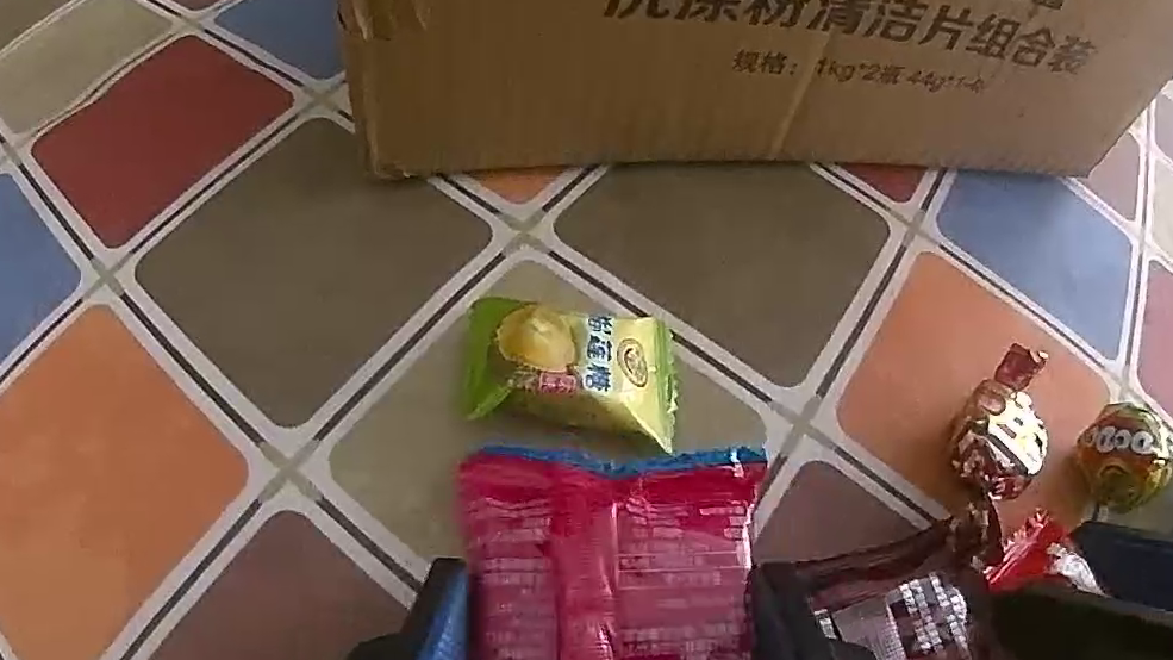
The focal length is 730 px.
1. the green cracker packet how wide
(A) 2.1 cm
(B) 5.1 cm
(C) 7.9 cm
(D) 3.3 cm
A
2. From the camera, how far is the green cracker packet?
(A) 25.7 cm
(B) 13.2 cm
B
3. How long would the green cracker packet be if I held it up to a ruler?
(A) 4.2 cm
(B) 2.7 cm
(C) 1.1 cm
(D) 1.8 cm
A
